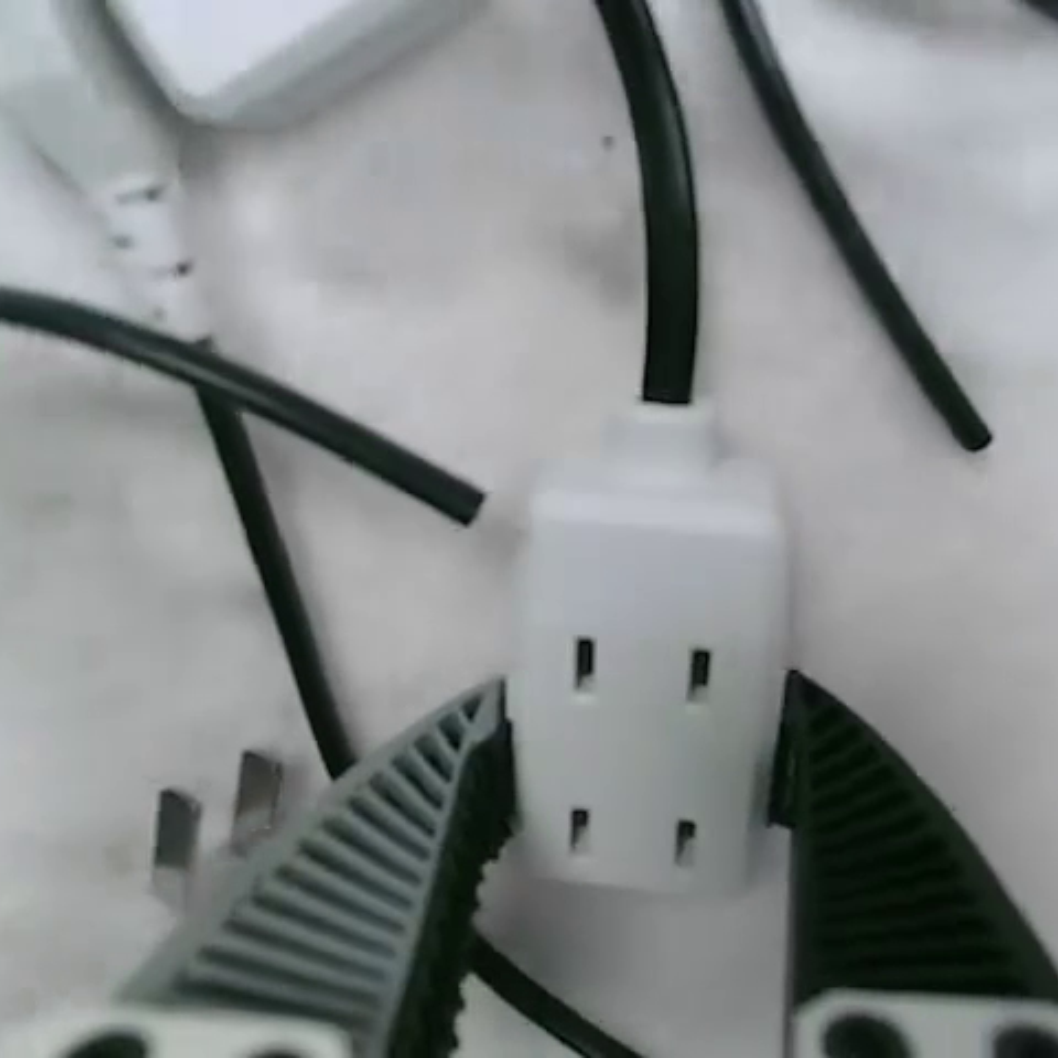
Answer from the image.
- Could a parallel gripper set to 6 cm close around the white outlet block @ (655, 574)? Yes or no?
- yes
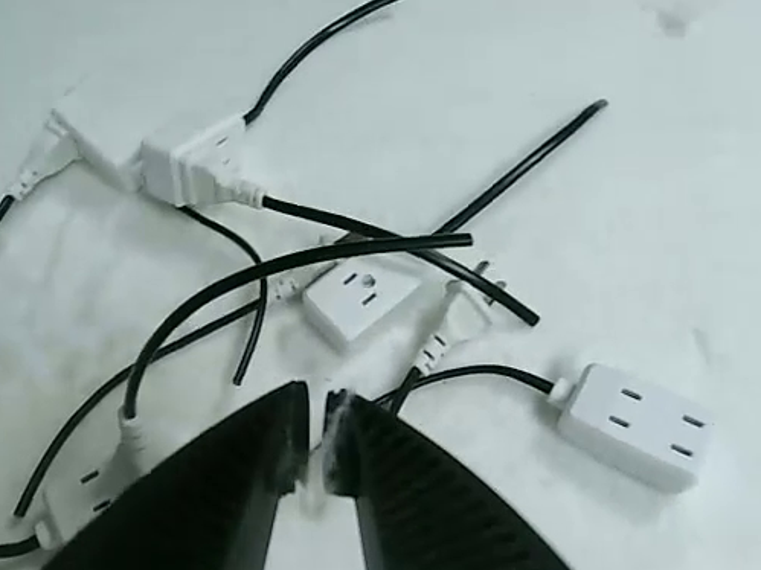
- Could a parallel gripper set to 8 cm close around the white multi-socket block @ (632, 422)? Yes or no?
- yes
